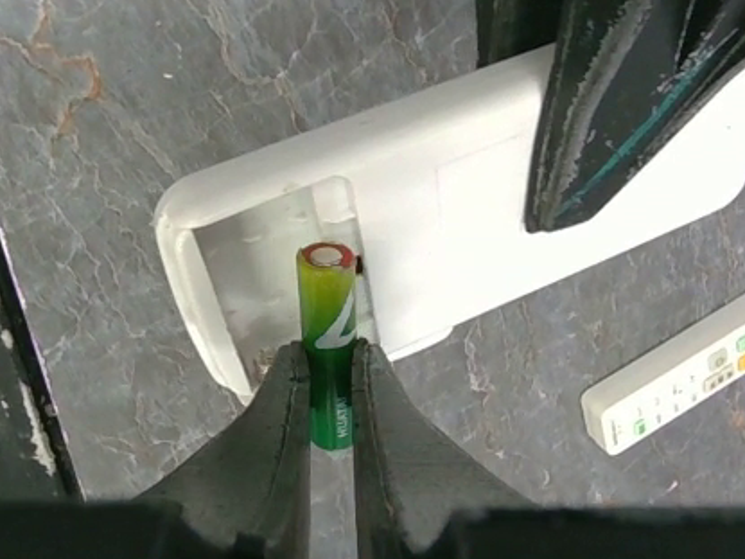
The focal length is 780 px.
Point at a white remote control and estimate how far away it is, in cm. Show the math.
Position in the image: (722, 347)
Endpoints: (691, 327), (726, 384)
Apparent span = sqrt((726 - 691)**2 + (384 - 327)**2) = 67 px
Actual span ~ 3.7 cm
Distance from the camera = focal length * actual span / apparent span = 780 * 3.7 / 67 = 43.1 cm
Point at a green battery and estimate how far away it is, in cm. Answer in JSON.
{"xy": [325, 261], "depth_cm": 13.2}
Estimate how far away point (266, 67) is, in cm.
26.1
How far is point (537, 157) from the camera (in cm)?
14.6
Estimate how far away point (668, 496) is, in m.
0.479
